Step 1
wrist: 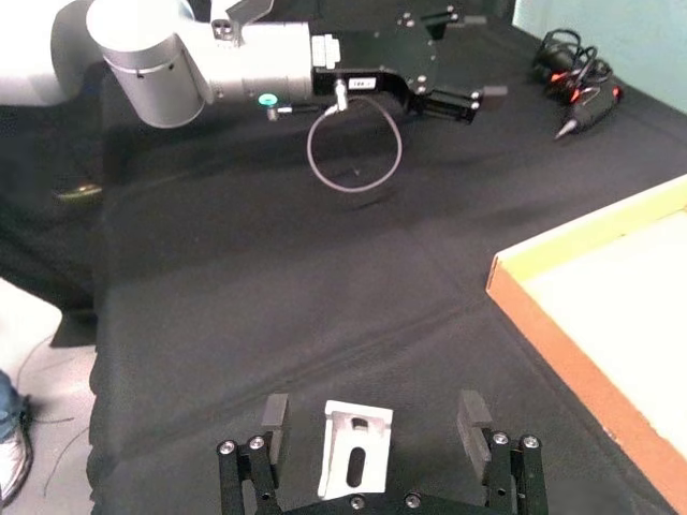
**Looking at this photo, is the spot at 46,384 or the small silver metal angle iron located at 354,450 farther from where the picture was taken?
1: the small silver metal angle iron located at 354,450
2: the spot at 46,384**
2: the spot at 46,384

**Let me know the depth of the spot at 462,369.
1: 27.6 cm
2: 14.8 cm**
1: 27.6 cm

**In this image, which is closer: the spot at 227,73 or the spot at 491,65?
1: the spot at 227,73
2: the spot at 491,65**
1: the spot at 227,73

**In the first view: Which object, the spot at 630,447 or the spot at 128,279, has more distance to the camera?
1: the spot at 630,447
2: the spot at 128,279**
2: the spot at 128,279

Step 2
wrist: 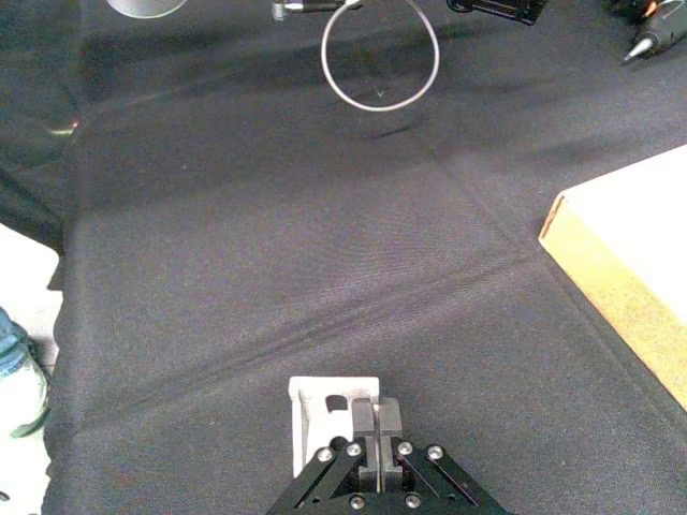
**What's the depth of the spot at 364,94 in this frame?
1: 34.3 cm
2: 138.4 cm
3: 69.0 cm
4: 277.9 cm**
1: 34.3 cm

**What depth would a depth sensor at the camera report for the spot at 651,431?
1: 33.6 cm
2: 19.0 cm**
2: 19.0 cm

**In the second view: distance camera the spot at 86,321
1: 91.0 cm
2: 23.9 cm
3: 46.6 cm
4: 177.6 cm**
2: 23.9 cm

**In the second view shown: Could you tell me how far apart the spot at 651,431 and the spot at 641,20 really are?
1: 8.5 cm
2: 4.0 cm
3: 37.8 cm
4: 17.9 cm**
3: 37.8 cm

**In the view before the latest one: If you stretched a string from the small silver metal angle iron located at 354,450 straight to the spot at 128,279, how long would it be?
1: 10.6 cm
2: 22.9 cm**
2: 22.9 cm

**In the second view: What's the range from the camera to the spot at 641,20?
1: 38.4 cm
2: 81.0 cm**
1: 38.4 cm

